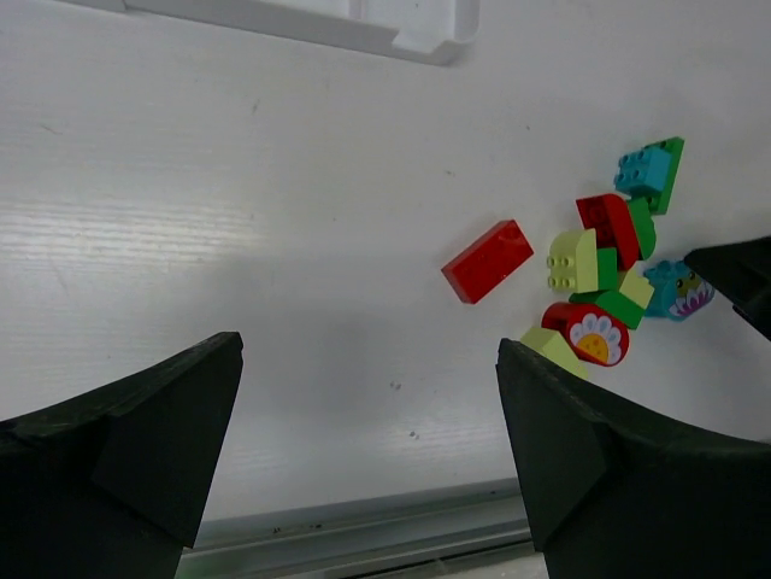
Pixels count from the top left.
Would a small pan to the left move the green lego at (x=614, y=302) closer to the edge of the picture? -> yes
Suppose someone pokes the yellow-green lego at (x=571, y=259) so it slides left in the picture; does it go toward the centre or away from the centre of the frame? -> toward the centre
